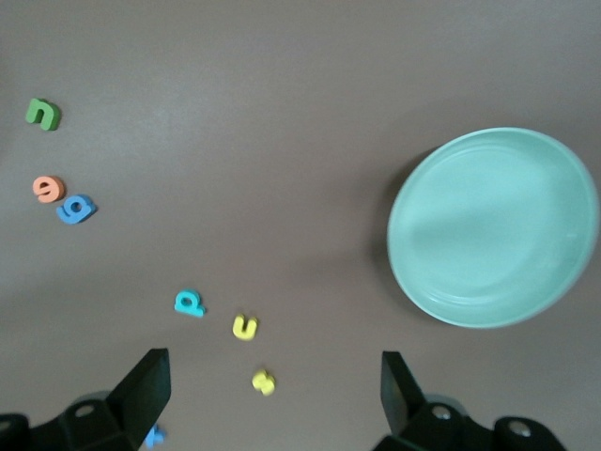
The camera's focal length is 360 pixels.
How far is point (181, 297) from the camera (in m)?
0.380
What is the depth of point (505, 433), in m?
0.094
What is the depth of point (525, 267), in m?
0.372
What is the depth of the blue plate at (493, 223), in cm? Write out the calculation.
True span ≈ 19.6 cm
Edge pixels: (493, 129), (493, 326)
Span in the image = 326 - 129 = 197 px
Depth = focal length × true span / span in the image = 360 × 19.6 / 197 = 35.8 cm
